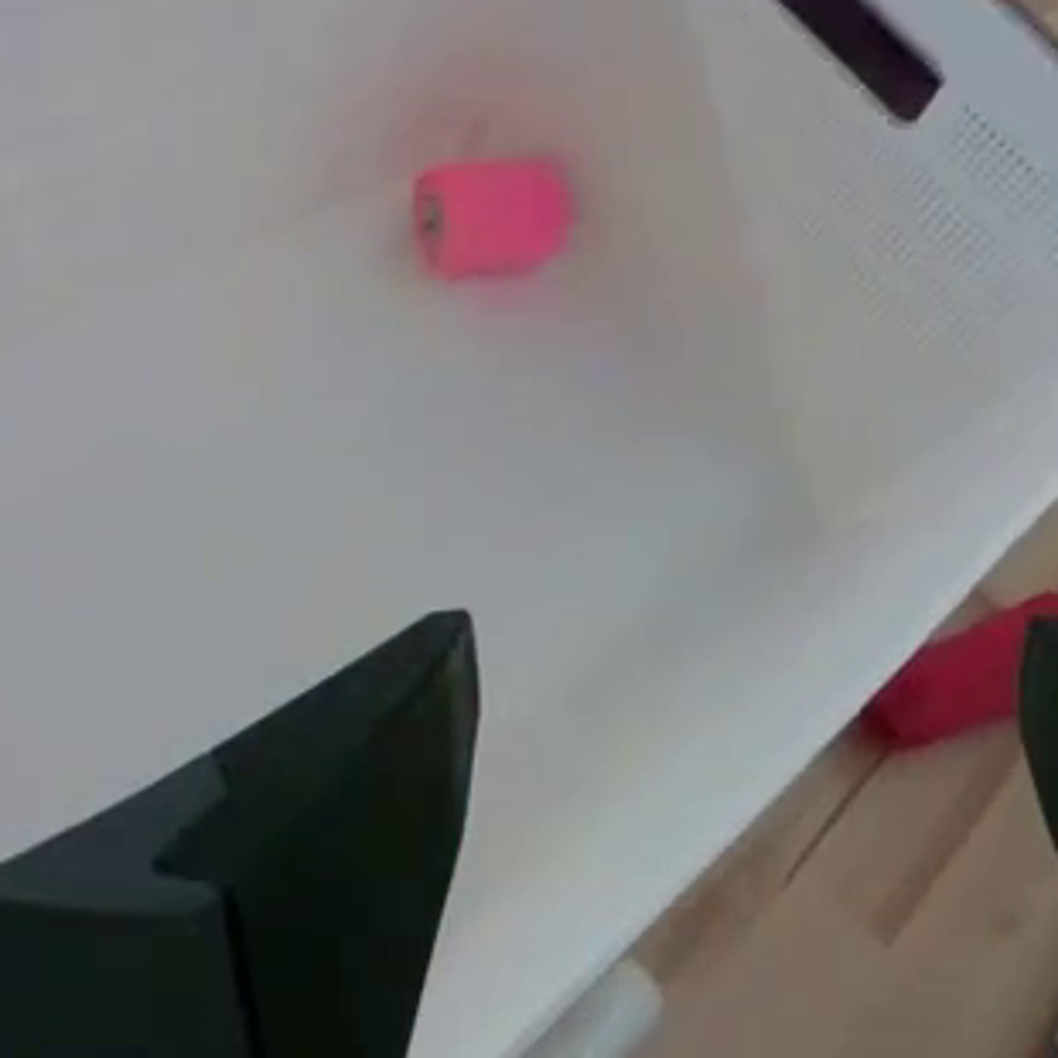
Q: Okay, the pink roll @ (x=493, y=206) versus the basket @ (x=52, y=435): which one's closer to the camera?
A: basket
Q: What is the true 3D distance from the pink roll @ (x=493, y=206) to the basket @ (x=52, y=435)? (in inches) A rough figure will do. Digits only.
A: 8
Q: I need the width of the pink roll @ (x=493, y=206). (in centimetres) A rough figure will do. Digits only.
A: 7
